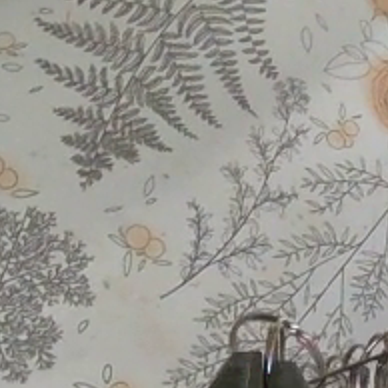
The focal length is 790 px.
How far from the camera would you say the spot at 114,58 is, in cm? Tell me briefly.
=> 33.1 cm from the camera.
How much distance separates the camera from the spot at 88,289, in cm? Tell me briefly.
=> 29.4 cm or so.
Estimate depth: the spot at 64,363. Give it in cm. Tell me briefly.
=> 28.2 cm.
